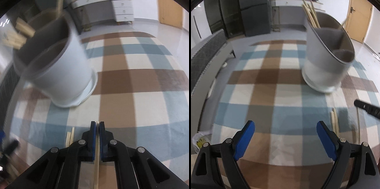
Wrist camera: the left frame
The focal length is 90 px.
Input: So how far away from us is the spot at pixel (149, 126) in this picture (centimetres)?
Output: Around 12.1 centimetres.
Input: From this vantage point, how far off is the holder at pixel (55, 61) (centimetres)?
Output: The depth is 9.6 centimetres.
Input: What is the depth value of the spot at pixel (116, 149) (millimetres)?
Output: It's 67 millimetres away.
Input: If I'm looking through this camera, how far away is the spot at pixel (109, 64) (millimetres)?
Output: The spot at pixel (109, 64) sits about 218 millimetres away.
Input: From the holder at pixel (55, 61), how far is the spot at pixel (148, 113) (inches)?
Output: That's roughly 6.4 inches.
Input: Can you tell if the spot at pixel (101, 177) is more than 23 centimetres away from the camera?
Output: no
